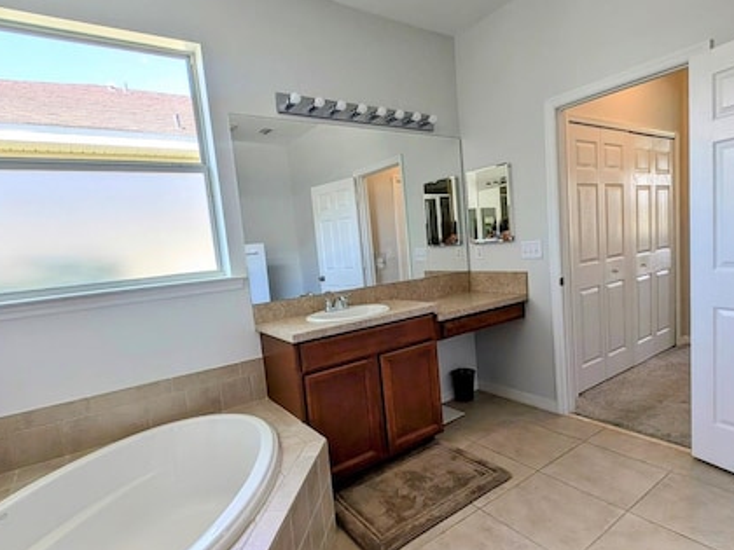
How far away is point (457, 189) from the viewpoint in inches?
127

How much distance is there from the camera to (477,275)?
324 cm

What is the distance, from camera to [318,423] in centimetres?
210

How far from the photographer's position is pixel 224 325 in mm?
2339

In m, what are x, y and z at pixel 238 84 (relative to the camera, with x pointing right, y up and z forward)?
(-0.68, 1.02, 2.38)

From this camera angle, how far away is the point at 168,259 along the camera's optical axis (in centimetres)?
230

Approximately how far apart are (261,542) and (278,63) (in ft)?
7.65

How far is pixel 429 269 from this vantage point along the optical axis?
3.16 m

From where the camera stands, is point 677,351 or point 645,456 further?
point 677,351

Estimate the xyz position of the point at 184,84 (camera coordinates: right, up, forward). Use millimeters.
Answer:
(-935, 987, 2319)

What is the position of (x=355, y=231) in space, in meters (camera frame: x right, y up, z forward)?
(-0.06, 0.29, 2.86)

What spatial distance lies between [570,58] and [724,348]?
5.84 ft

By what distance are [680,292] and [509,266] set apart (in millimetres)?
2062

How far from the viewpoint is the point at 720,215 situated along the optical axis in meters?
1.84

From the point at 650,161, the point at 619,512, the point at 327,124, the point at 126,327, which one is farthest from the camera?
the point at 650,161

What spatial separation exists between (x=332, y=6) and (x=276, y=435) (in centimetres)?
246

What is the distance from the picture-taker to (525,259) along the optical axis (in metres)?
2.89

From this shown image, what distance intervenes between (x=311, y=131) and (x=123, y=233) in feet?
3.86

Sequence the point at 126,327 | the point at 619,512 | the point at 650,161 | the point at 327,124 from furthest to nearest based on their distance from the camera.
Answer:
1. the point at 650,161
2. the point at 327,124
3. the point at 126,327
4. the point at 619,512

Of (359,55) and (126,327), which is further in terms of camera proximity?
(359,55)

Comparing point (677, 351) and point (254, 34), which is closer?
point (254, 34)

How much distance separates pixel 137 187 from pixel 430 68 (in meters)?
2.08

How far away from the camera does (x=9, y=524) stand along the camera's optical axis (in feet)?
5.10
